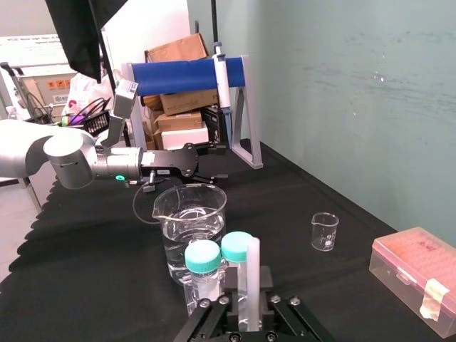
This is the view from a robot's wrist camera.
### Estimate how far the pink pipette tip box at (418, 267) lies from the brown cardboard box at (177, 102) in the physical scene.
My estimate is 1815 mm.

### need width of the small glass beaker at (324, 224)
It's about 34 mm across.

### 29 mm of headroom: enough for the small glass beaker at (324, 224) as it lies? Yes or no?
No

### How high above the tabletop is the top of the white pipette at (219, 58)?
It reaches 298 mm.

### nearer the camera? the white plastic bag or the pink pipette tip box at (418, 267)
The pink pipette tip box is nearer the lens.

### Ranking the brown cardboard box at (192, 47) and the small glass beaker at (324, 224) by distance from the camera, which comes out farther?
The brown cardboard box is further.

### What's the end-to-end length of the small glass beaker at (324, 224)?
I'd put the small glass beaker at (324, 224) at 60 mm.

